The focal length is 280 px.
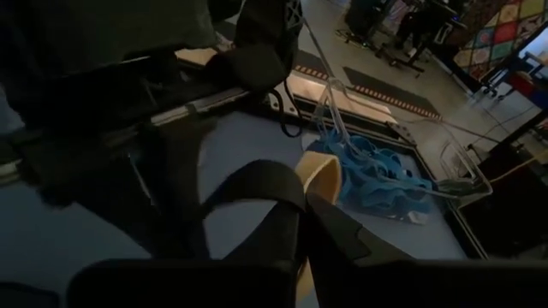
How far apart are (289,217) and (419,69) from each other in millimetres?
5252

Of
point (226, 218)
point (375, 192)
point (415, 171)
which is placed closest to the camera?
point (226, 218)

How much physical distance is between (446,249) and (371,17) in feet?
14.770

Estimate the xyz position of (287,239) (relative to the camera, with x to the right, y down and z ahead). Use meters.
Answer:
(0.003, 0.020, 0.067)

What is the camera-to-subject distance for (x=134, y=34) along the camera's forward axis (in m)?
0.078

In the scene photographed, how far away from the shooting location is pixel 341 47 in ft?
12.389

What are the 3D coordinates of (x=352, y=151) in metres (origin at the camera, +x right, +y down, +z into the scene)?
(0.115, -0.007, 0.421)

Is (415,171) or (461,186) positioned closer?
(461,186)

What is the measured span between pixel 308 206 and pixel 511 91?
5311mm

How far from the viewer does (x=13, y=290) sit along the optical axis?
195 mm

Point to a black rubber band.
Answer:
[257,178]

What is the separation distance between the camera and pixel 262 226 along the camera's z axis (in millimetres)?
75

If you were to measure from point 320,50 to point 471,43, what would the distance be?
2682 millimetres

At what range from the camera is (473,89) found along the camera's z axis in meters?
4.386

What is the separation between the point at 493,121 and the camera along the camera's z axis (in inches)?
159.49

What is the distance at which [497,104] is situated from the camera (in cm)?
438.4

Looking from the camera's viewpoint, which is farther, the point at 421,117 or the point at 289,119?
the point at 421,117

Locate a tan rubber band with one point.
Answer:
(323, 176)

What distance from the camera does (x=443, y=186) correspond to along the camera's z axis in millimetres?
499
